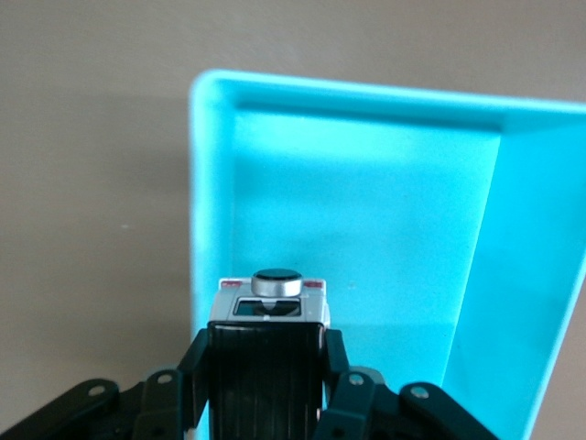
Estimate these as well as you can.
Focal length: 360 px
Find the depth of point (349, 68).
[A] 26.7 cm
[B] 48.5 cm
[A]
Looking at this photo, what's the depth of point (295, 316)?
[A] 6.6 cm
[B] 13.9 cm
[B]
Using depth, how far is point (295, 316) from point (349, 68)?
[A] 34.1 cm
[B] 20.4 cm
[B]
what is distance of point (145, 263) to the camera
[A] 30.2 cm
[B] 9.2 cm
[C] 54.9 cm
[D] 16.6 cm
[A]
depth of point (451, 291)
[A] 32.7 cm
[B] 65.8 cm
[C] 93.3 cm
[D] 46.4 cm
[A]
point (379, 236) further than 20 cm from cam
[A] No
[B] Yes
[B]
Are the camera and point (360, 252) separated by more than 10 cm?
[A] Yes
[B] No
[A]
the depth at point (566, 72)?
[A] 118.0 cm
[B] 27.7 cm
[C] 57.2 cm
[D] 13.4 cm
[B]
